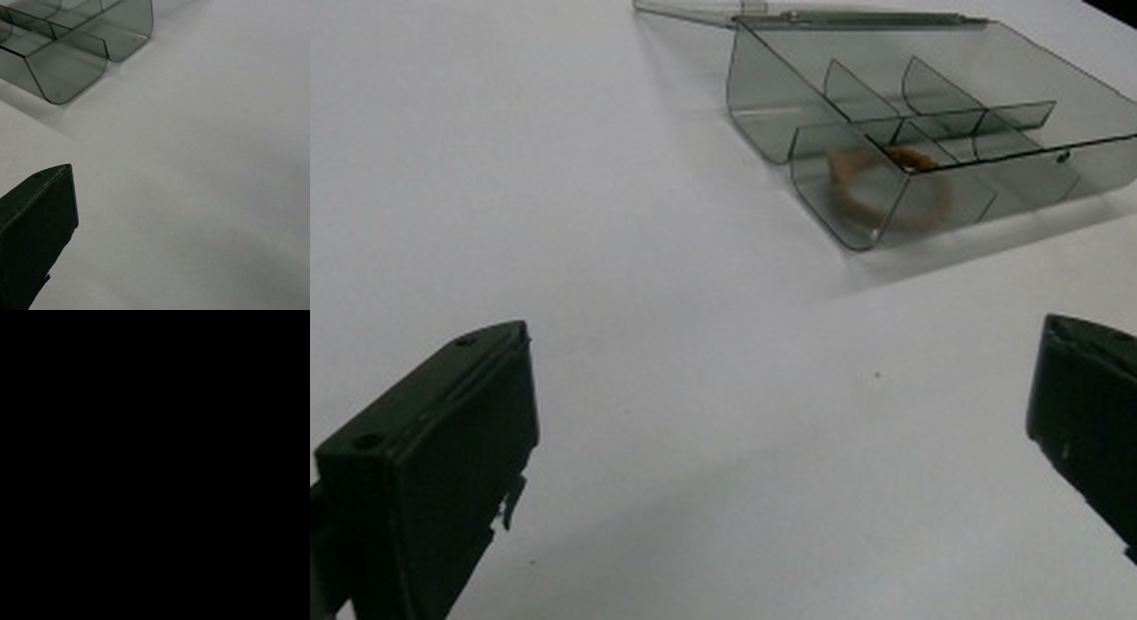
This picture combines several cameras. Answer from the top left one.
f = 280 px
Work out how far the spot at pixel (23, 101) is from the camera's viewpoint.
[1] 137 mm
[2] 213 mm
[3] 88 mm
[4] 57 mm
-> 2
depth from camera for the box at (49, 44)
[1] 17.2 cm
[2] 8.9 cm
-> 1
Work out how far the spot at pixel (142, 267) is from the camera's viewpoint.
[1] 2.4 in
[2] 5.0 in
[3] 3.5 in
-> 2
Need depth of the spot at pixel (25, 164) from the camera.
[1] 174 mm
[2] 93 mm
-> 1
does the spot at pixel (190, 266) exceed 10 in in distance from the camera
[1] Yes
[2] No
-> 2
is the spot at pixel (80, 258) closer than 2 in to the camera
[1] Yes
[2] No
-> 2
